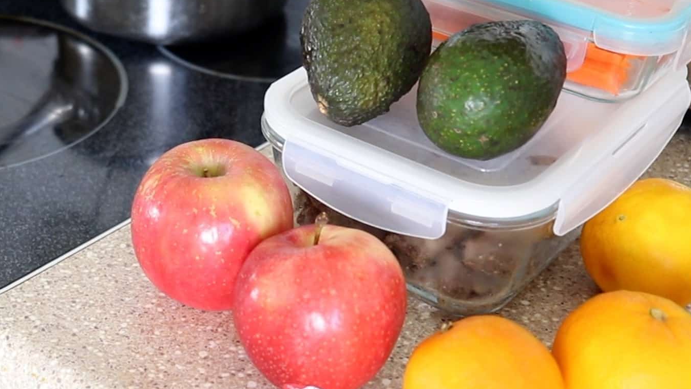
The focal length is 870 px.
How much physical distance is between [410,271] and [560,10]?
0.20 metres

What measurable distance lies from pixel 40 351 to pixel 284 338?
16 centimetres

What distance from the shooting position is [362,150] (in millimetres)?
541

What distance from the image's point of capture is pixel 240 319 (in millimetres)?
491

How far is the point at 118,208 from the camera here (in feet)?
2.43

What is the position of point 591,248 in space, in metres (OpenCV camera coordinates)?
(0.17, 0.04, 0.60)

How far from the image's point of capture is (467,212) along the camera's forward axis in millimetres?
510

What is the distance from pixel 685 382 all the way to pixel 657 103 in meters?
0.23

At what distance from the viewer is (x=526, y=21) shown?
53 cm

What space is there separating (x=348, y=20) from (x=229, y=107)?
0.42 metres

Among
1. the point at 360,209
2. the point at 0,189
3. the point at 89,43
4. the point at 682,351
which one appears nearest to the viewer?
the point at 682,351

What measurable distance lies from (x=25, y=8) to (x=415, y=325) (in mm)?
772

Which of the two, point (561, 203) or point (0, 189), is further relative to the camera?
point (0, 189)

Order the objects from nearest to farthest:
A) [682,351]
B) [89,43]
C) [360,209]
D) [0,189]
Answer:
[682,351] → [360,209] → [0,189] → [89,43]

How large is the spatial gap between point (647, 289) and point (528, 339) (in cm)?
14

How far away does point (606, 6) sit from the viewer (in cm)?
59

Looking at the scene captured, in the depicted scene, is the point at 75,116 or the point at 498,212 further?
the point at 75,116

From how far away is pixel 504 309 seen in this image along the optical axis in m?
0.59

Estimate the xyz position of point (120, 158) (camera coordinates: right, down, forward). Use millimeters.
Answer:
(-215, -34, 824)

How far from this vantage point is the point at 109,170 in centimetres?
80

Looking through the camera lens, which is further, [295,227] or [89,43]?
[89,43]

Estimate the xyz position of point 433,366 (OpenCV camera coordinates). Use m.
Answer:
(0.05, 0.09, 0.45)

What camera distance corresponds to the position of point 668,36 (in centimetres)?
57
